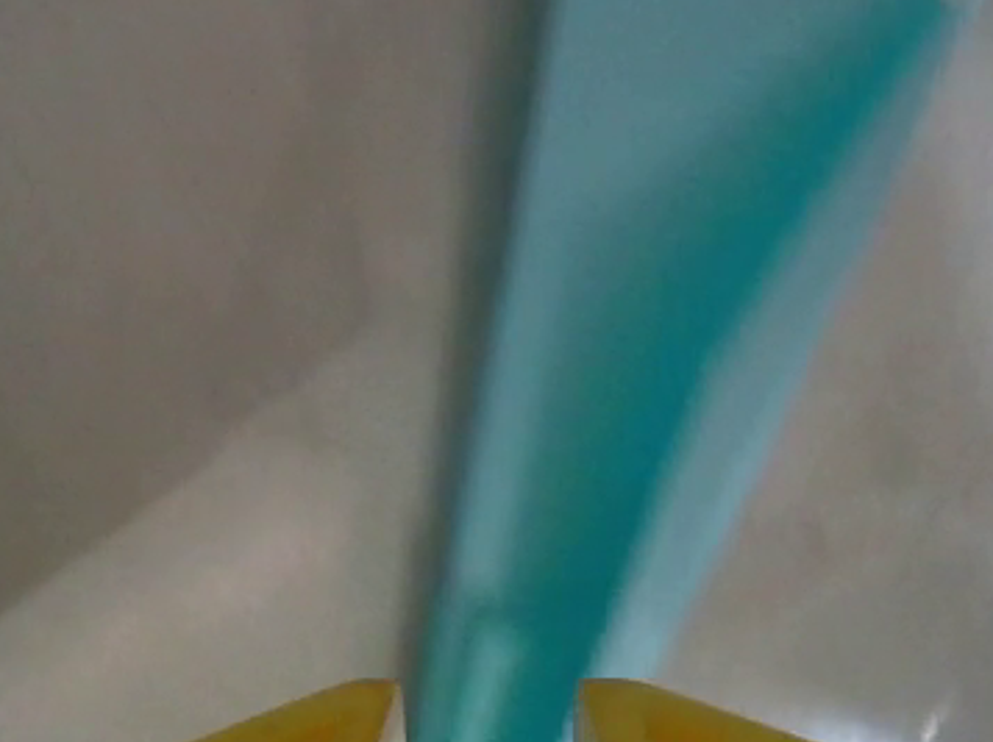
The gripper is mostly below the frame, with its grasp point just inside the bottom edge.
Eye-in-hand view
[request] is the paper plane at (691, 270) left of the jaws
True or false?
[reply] false
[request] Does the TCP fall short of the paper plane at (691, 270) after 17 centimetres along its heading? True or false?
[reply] false
